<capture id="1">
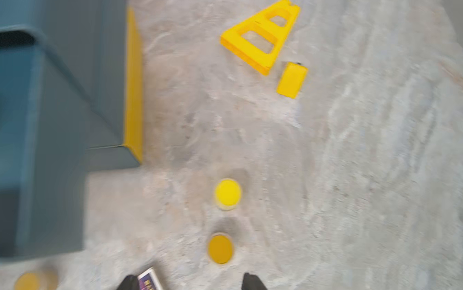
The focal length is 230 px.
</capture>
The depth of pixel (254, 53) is three hundred eighty millimetres.
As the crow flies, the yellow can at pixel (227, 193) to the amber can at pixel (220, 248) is sixty-one millimetres.
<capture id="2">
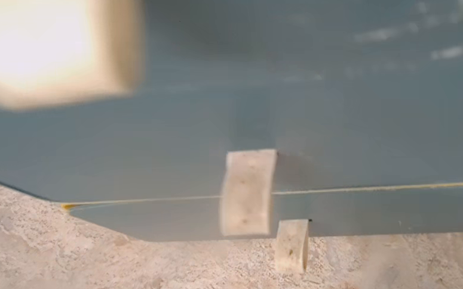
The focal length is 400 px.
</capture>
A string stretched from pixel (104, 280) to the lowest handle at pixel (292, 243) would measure one hundred twenty-eight millimetres.
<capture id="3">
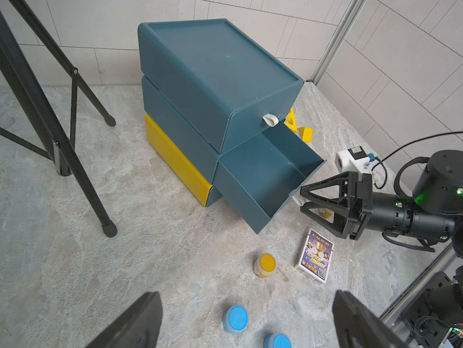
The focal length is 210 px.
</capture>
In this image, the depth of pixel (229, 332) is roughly three hundred sixteen millimetres.
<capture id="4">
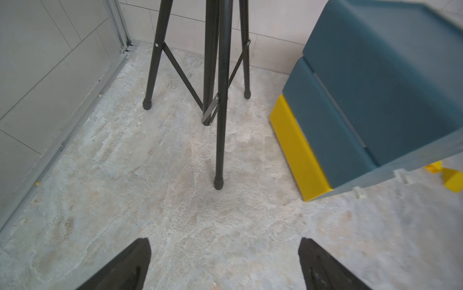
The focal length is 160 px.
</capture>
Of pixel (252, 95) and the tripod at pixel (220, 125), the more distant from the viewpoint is pixel (252, 95).
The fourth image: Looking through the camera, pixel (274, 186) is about three hundred fifteen millimetres away.
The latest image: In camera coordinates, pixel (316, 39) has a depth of two hundred twenty-five millimetres.
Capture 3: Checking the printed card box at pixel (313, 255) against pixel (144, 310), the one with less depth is pixel (144, 310).
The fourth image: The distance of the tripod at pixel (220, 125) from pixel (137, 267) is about one hundred sixty-nine millimetres.
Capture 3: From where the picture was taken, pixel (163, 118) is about three hundred seventy-two millimetres away.
